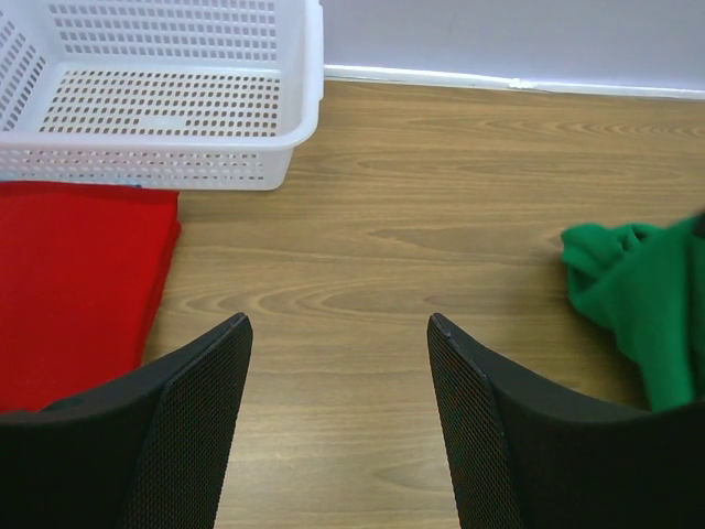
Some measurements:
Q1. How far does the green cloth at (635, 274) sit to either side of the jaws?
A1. 21.2 centimeters to the right.

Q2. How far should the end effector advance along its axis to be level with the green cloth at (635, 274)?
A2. Approx. 11.7 centimeters.

